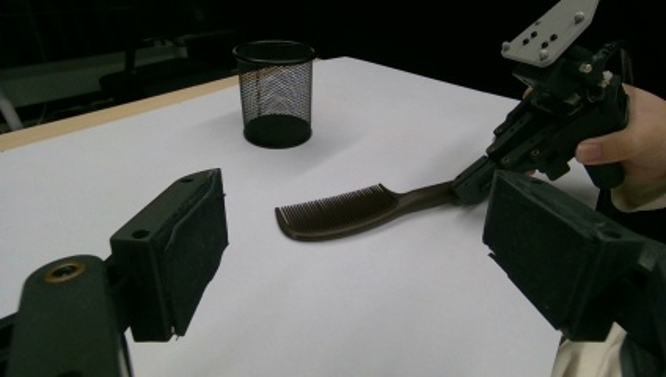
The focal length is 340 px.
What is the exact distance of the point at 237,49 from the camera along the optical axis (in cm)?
36.2

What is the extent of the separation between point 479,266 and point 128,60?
3.486ft

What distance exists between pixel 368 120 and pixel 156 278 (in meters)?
0.428

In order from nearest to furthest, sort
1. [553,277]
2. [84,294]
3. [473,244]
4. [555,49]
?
1. [84,294]
2. [553,277]
3. [555,49]
4. [473,244]

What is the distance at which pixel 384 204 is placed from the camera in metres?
0.302

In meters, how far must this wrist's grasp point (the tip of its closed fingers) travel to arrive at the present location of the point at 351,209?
0.185

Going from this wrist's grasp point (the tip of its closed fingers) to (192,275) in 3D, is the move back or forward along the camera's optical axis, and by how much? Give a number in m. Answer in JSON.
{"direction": "back", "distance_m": 0.031}

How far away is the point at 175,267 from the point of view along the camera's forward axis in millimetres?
73

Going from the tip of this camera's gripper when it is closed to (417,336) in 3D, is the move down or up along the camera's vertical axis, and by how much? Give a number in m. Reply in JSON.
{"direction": "down", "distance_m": 0.085}

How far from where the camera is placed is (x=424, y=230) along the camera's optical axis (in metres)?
0.290

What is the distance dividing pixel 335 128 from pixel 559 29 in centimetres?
26.0

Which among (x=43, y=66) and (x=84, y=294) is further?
(x=43, y=66)

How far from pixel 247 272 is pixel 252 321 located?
40 mm

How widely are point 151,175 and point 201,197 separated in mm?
282

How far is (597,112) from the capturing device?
9.56 inches

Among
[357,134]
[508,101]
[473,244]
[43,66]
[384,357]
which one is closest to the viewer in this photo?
[384,357]

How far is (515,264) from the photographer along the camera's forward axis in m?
0.092

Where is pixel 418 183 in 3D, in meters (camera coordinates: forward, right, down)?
(0.351, 0.090, -0.005)

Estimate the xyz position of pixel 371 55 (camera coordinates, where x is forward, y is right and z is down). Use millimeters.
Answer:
(1473, 174, -573)

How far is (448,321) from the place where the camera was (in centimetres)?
21.8

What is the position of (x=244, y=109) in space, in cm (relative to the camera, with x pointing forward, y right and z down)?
(37.8, -9.7, -8.7)

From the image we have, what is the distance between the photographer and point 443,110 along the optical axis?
0.520 m

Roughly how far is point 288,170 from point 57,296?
0.978ft

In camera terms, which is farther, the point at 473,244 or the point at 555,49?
the point at 473,244

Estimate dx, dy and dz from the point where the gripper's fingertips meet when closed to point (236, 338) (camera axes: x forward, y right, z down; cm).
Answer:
(8.6, -6.6, 8.1)

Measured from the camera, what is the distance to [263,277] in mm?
237

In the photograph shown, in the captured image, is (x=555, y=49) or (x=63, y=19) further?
(x=63, y=19)
